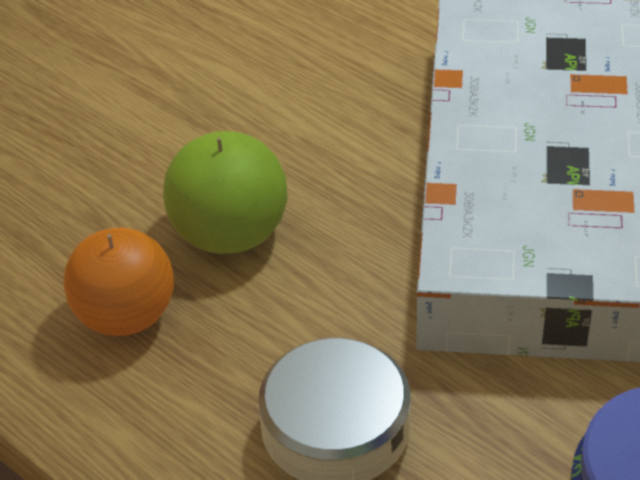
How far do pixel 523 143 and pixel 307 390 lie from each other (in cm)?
22.1

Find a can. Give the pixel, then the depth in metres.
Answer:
[335,410], 0.822 metres

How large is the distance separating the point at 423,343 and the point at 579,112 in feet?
0.615

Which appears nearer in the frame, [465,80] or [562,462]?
[562,462]

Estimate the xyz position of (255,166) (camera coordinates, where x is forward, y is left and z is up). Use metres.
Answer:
(0.912, 0.039, 0.045)

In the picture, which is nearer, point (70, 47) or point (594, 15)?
point (594, 15)

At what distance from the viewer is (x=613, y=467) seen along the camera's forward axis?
67.6 cm

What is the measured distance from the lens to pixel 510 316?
2.828 ft

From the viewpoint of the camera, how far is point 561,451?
2.757 ft

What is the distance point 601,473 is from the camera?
67.4 cm

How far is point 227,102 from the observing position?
1.052 m

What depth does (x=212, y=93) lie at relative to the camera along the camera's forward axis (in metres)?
1.060

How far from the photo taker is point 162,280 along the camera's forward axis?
2.897ft

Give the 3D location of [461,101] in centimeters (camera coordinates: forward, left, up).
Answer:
(96.3, -9.1, 8.9)

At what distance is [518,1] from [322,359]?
1.068 ft

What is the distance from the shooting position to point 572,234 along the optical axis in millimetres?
879

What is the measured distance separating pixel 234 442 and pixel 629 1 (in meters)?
0.420

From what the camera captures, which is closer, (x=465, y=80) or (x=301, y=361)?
(x=301, y=361)
